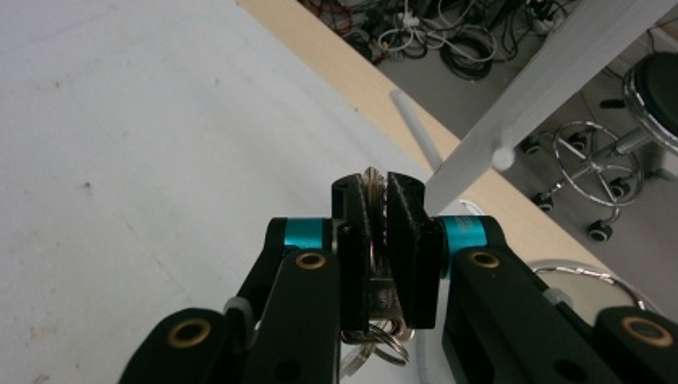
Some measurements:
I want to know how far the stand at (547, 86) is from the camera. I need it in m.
0.12 m.
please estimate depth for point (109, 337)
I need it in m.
0.25 m.
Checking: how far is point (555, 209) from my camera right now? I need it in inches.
48 in.
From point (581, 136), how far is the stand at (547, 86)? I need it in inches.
56 in.
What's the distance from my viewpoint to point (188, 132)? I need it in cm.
34 cm.
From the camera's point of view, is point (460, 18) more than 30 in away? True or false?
True.
